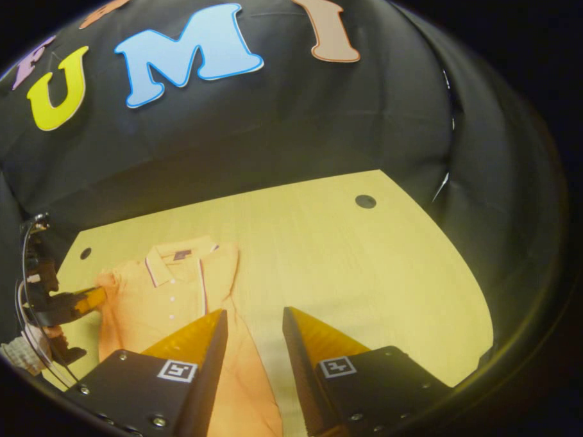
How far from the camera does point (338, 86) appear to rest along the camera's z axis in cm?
44.5

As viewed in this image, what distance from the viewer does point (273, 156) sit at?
21.71 inches

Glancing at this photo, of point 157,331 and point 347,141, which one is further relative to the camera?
point 347,141

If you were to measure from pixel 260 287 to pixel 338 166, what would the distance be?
46.4 cm

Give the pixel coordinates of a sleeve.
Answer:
[23,352]

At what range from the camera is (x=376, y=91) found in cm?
45.9

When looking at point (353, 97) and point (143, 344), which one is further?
point (353, 97)

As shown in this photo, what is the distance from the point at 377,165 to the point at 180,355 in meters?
0.71

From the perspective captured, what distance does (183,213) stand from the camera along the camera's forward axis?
55.0 cm

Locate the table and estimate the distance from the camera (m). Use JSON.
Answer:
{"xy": [385, 275], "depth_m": 0.343}

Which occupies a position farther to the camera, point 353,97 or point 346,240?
point 353,97

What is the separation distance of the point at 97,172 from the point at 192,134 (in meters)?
0.35

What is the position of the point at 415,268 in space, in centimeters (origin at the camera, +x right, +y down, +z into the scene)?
(25.0, 10.7, 34.3)

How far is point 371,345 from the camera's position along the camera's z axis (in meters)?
0.24

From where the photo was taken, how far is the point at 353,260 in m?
0.38

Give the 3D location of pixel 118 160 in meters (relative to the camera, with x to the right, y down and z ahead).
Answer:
(-0.480, -0.199, 0.413)

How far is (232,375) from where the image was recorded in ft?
0.69

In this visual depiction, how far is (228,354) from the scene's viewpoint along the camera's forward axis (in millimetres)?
242

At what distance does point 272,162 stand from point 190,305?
18.11 inches

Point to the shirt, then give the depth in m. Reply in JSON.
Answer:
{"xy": [161, 295], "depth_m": 0.322}
